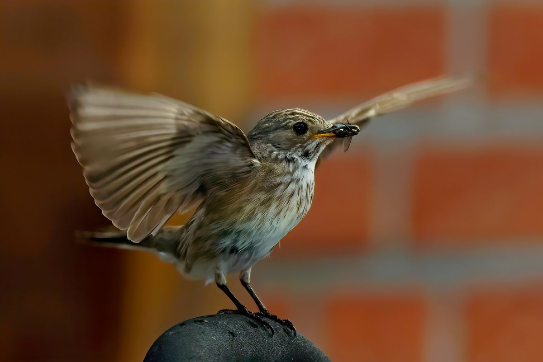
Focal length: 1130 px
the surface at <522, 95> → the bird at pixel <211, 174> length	267 mm.
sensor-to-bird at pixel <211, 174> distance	471 mm.
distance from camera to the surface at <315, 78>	665 mm.
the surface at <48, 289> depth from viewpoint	657 mm.
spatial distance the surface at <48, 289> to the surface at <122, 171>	231 mm.
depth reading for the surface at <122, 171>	448 mm.
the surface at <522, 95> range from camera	668 mm.
